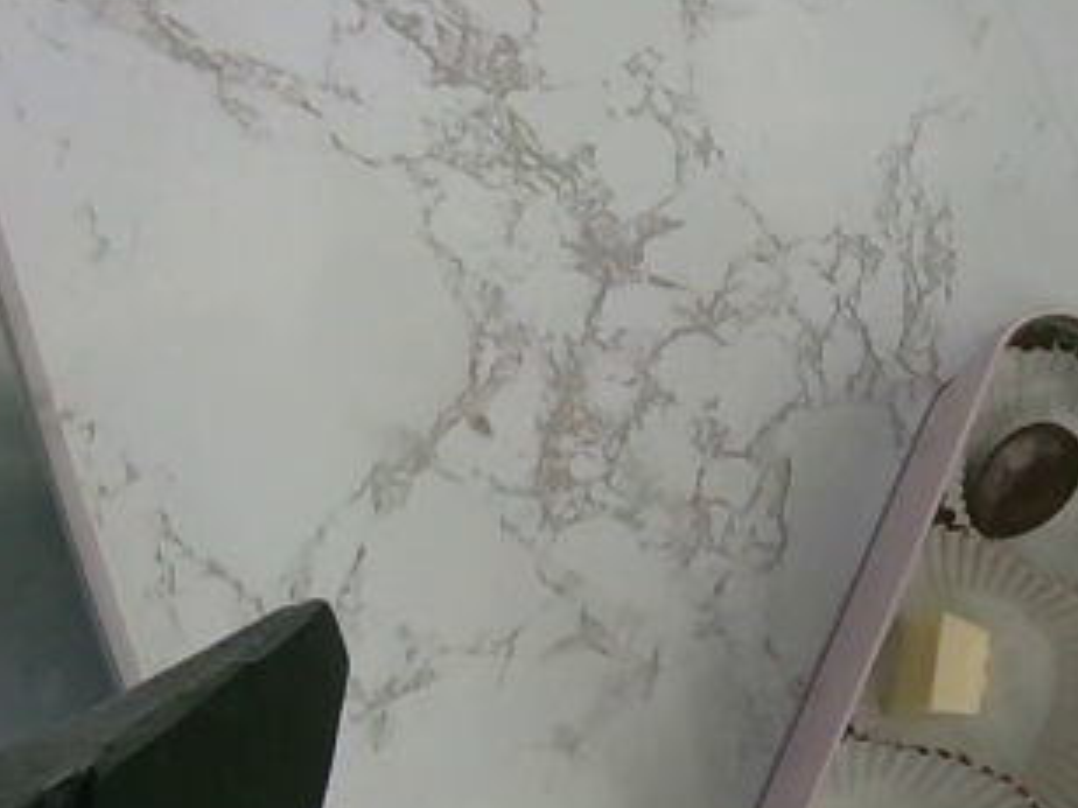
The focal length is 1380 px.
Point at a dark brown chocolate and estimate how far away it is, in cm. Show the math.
Position in the image: (1020, 484)
Edge pixels: (976, 528), (1070, 434)
Apparent span = sqrt((1070 - 976)^2 + (528 - 434)^2) = 133 px
Actual span ≈ 3.6 cm
Depth = focal length * actual span / apparent span = 1380 * 3.6 / 133 = 37.4 cm
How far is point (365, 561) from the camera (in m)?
0.364
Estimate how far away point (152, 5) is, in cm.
39.4
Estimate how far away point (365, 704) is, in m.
0.355
